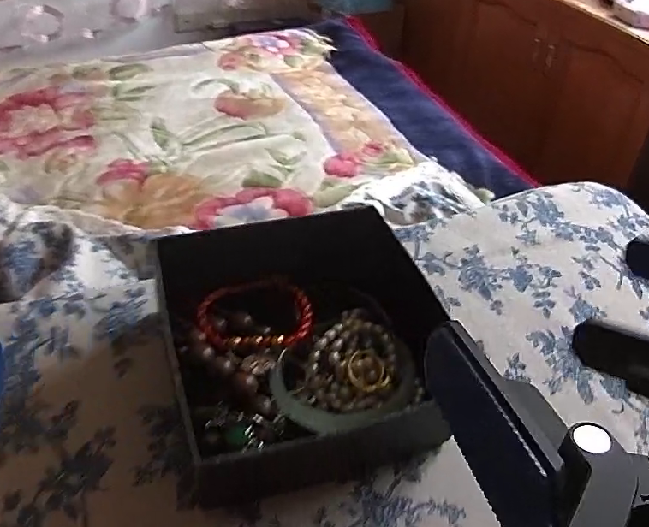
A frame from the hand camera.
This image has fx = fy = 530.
Question: Say whether pixel (525, 436) sits closer to the lens than pixel (187, 273) does.
[a] Yes
[b] No
Answer: [a] Yes

Question: I'd like to know which is nearer the camera: pixel (336, 62) or pixel (567, 208).
[a] pixel (567, 208)
[b] pixel (336, 62)
Answer: [a] pixel (567, 208)

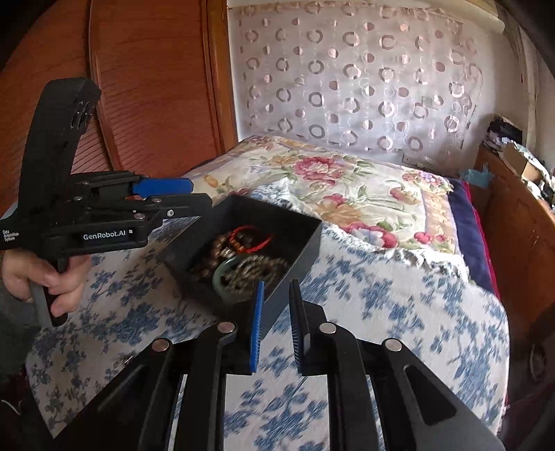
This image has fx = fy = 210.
Question: Say whether pixel (150, 117) sits closer to the lens than pixel (361, 121) does.
[a] No
[b] Yes
Answer: [b] Yes

Question: I'd like to know which is nearer the camera: pixel (290, 53) or pixel (314, 272).
[a] pixel (314, 272)
[b] pixel (290, 53)
Answer: [a] pixel (314, 272)

